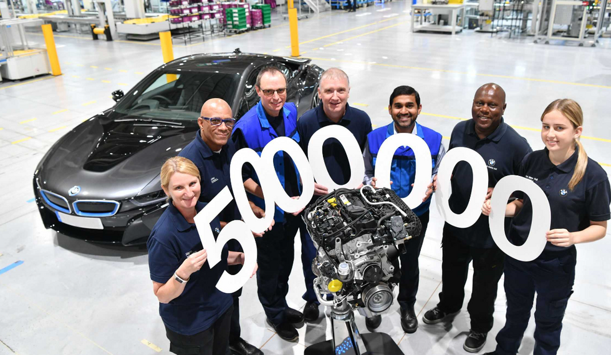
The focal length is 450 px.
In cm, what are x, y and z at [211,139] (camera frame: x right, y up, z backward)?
(-56, 23, -271)

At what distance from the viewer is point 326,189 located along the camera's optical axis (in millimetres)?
2975

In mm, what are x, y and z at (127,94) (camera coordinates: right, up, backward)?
(-2083, 970, -5316)

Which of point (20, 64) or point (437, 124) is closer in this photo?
point (437, 124)

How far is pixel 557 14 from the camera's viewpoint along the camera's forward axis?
1268 cm

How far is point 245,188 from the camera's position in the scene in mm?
3002

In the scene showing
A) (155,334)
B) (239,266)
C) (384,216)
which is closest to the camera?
(384,216)

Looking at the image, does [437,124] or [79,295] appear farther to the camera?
[437,124]

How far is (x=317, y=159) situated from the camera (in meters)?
2.93

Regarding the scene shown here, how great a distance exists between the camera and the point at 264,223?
2744 millimetres

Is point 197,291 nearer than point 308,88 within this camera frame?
Yes

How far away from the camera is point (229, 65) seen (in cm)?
508

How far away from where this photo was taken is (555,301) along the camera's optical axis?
247 centimetres

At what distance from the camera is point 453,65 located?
10.8m

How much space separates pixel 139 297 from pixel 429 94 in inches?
261

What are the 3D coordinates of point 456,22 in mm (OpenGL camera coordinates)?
(4822, 4972, -14547)

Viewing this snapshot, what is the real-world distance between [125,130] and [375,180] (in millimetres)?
3021

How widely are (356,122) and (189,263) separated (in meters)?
1.57

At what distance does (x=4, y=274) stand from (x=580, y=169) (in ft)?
14.8

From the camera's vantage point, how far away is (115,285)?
3863 mm

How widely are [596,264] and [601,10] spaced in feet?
37.1

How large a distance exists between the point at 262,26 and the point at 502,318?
15.7 m

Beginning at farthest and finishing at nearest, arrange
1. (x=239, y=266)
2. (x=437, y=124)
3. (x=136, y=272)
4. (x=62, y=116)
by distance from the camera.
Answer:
(x=62, y=116) > (x=437, y=124) > (x=136, y=272) > (x=239, y=266)
